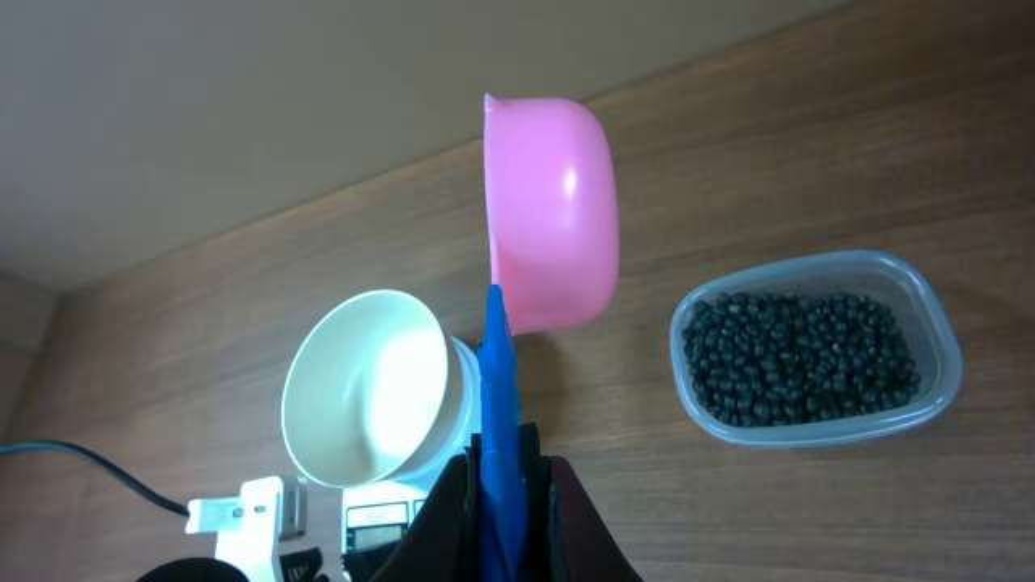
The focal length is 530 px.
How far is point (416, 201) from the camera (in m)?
0.645
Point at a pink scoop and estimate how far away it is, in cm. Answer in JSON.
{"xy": [552, 204], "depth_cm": 11.9}
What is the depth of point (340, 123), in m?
0.614
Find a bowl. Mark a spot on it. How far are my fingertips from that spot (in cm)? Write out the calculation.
Where the fingertips would meet: pixel (511, 482), depth ~ 9.5 cm
Bowl: pixel (870, 274), depth ~ 34.8 cm
Forward = object depth - fingertip depth = 34.8 - 9.5 = 25.3 cm
Right of the fingertips ~ 24.0 cm
Down from the fingertips ~ -4.6 cm
Distance = sqrt(forward**2 + right**2 + down**2) = sqrt(25.3**2 + 24.0**2 + (-4.6)**2) = 35.2 cm
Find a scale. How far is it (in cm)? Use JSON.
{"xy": [382, 503], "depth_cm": 47.0}
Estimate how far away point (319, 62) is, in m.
0.538
